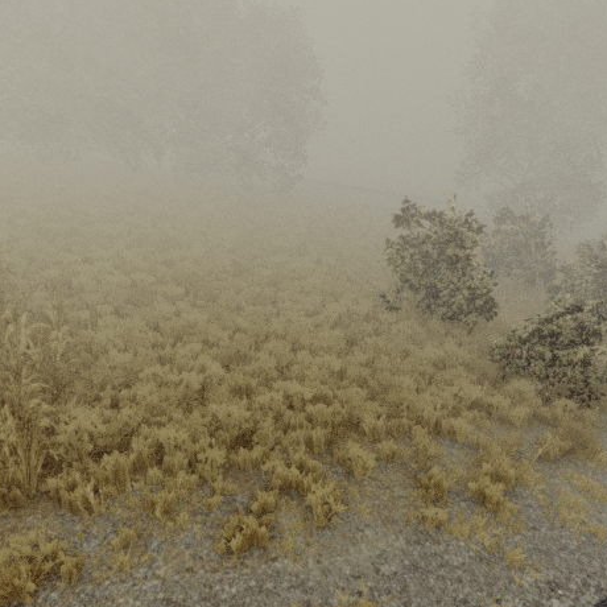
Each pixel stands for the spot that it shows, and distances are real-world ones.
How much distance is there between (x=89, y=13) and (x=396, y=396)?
3259 centimetres

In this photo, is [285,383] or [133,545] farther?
[285,383]

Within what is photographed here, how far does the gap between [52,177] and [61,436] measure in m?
23.4

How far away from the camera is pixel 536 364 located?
9.99 metres

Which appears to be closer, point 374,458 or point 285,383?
point 374,458

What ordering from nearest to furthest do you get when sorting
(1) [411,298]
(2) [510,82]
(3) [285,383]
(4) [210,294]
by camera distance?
(3) [285,383] < (4) [210,294] < (1) [411,298] < (2) [510,82]

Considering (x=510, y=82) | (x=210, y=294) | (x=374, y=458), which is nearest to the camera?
(x=374, y=458)

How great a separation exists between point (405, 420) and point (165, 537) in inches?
189

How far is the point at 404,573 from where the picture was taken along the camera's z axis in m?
4.98

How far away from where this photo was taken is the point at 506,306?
1645 cm

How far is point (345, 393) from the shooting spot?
8.47m

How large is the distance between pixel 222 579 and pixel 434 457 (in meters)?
4.27

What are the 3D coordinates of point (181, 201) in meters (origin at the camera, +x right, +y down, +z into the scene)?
(-7.15, -5.87, 25.45)

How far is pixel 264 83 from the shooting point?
3026 centimetres

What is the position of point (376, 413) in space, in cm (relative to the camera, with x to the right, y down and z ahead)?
(146, 221, 822)

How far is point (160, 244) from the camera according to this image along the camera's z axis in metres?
15.7

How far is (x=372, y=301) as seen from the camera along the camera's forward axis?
14.0 metres

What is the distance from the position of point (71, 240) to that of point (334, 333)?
9729 millimetres

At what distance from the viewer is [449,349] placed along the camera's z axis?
37.8 feet

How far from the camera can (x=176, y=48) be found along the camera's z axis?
2552cm

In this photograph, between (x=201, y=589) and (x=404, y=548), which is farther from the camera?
(x=404, y=548)

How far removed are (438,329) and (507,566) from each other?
7.56 metres
